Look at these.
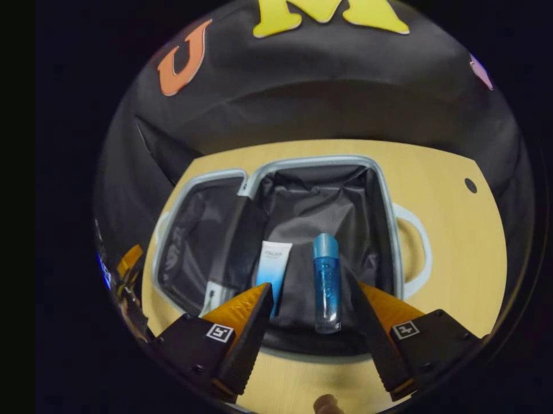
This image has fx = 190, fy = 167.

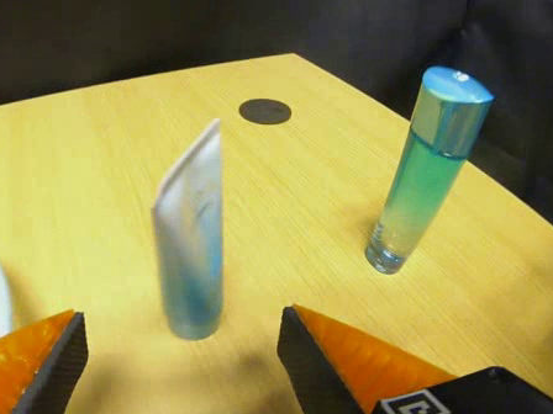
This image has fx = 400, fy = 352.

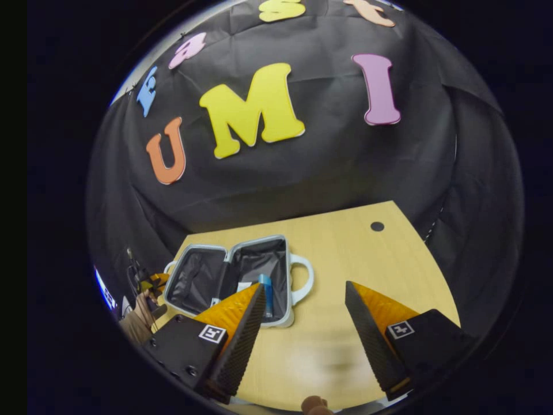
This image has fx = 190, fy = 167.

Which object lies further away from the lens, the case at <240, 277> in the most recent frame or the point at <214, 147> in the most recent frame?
point at <214, 147> in the most recent frame
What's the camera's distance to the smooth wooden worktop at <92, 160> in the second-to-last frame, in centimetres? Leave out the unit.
30.6
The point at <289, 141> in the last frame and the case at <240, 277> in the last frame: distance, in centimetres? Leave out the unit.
53.9
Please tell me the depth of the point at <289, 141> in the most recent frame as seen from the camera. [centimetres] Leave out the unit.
59.3
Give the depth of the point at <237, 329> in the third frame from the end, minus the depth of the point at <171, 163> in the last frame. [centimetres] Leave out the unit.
-66.0
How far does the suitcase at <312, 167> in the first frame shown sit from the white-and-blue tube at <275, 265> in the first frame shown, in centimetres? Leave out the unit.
20.1
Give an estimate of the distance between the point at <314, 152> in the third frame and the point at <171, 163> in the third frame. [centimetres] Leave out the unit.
64.9
